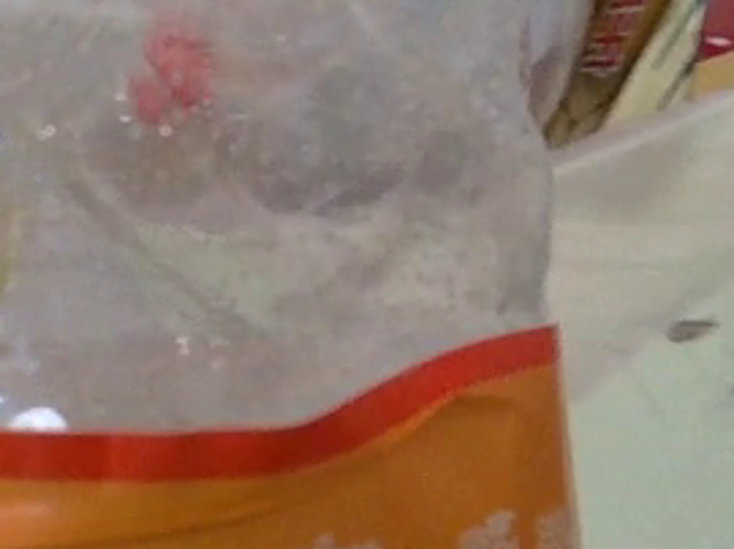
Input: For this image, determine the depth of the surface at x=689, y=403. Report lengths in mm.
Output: 245
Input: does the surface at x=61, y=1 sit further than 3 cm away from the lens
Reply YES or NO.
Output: YES.
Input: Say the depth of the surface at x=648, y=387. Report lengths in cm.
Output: 23.9
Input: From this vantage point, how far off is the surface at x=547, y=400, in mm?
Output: 67
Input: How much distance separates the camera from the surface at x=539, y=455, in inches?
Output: 2.6
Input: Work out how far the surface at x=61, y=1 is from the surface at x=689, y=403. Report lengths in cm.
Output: 20.5
